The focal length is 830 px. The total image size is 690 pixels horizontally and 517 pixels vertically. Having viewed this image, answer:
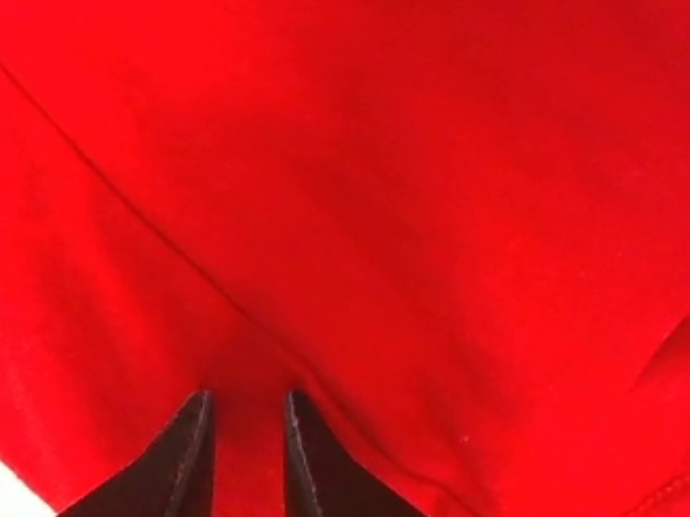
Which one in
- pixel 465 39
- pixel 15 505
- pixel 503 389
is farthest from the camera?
pixel 15 505

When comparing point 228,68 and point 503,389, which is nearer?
point 228,68

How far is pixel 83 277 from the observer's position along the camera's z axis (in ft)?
0.467

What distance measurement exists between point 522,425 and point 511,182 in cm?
4.6

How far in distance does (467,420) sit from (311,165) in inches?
2.19

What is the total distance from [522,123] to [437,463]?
68mm

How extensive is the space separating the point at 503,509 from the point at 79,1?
0.119 metres

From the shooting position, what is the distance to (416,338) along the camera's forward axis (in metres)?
0.145

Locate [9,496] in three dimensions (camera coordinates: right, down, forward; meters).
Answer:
(-0.078, 0.056, 0.184)

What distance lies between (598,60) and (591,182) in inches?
0.71

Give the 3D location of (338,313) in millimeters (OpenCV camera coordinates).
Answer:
(-1, 10, 144)

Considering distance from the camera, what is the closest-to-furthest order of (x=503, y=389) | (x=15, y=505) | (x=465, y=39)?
(x=465, y=39)
(x=503, y=389)
(x=15, y=505)

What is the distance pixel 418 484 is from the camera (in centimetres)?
16.1

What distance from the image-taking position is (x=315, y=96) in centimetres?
12.5

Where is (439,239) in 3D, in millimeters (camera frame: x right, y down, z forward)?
(15, -3, 135)

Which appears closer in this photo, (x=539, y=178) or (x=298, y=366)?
(x=539, y=178)

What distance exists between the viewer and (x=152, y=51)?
12.3 centimetres

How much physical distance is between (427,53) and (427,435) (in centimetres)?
7.1

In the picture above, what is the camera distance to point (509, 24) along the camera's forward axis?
0.118m

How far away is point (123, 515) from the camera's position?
3.38 inches

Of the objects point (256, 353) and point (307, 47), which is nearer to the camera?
point (307, 47)

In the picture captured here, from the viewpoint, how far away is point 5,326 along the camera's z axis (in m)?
0.148

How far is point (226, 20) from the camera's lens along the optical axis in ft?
0.394
